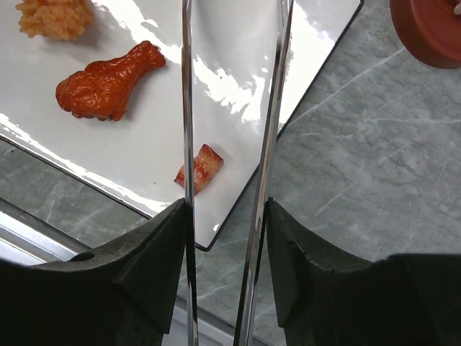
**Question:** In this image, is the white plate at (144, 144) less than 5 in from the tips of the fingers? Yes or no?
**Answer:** yes

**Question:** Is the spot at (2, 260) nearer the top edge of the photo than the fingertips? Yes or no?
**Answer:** no

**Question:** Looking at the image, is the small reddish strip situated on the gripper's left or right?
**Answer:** left

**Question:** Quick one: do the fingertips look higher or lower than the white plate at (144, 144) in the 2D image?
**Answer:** lower

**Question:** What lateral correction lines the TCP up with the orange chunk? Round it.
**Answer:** left 4 in

